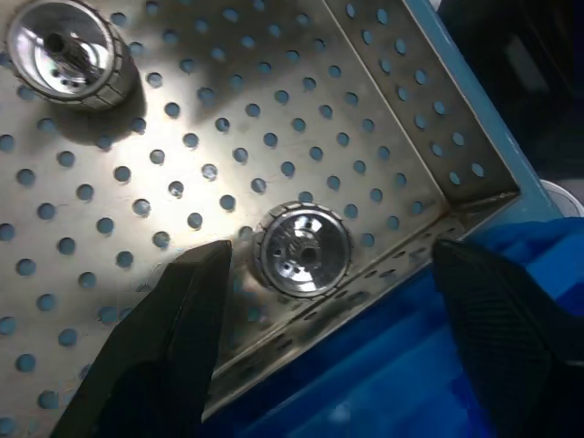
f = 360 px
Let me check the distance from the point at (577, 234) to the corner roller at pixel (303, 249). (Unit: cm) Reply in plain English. The corner roller at pixel (303, 249) lies at a distance from the point at (577, 234) of about 8.9 centimetres.
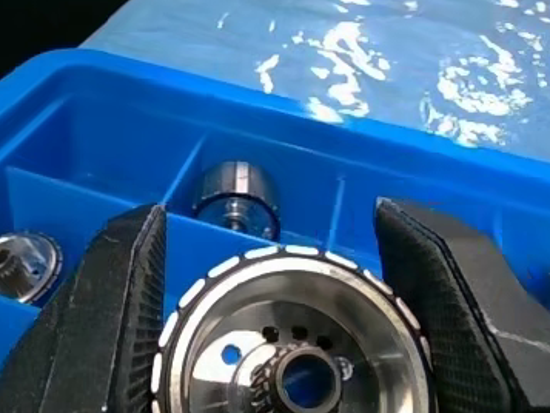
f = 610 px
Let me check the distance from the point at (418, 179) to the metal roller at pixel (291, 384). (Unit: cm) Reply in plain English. The metal roller at pixel (291, 384) lies at a distance from the point at (418, 179) of about 14.5 centimetres.
